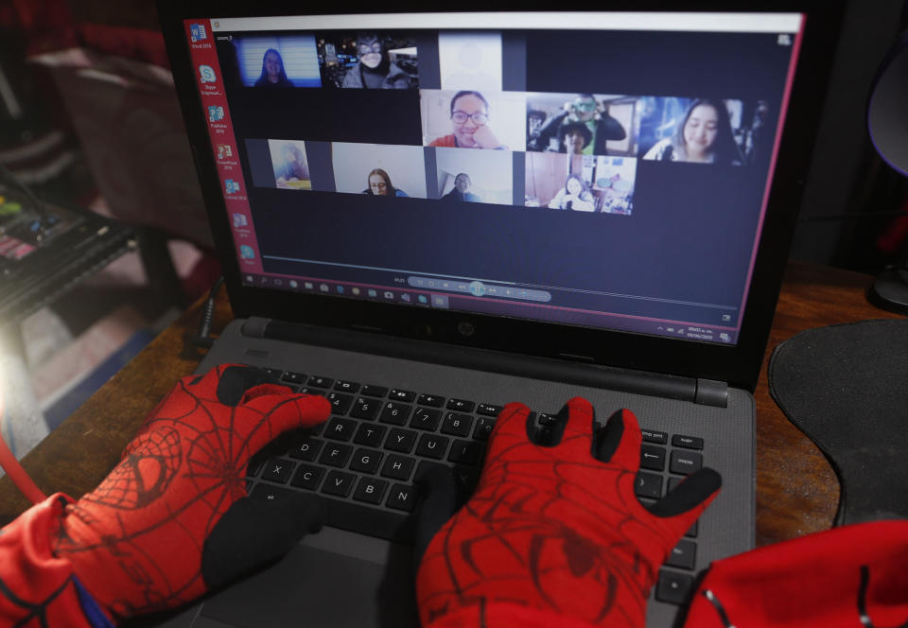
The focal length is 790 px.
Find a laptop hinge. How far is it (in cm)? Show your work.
Pixel: (495, 362)
Edges: (241, 328), (725, 396)
Size in pixels = √((725 − 241)² + (396 − 328)²) = 489 px
Actual size ≈ 29.8 cm
Depth = focal length × actual size ÷ size in pixels = 790 × 29.8 ÷ 489 = 48.1 cm
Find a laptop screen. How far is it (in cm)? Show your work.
Pixel: (501, 160)
Edges: (213, 141), (771, 174)
Size in pixels = √((771 − 213)² + (174 − 141)²) = 559 px
Actual size ≈ 29.7 cm
Depth = focal length × actual size ÷ size in pixels = 790 × 29.7 ÷ 559 = 42.0 cm
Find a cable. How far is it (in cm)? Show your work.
Pixel: (207, 318)
Edges: (200, 346), (218, 277)
Size in pixels = √((218 − 200)² + (346 − 277)²) = 71 px
Actual size ≈ 4.9 cm
Depth = focal length × actual size ÷ size in pixels = 790 × 4.9 ÷ 71 = 54.5 cm
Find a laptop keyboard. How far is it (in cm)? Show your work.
Pixel: (425, 441)
Edges: (254, 456), (697, 524)
Size in pixels = √((697 − 254)² + (524 − 456)²) = 448 px
Actual size ≈ 24.6 cm
Depth = focal length × actual size ÷ size in pixels = 790 × 24.6 ÷ 448 = 43.4 cm
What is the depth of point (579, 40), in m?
0.377
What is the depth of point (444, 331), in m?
0.487
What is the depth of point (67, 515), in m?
0.383
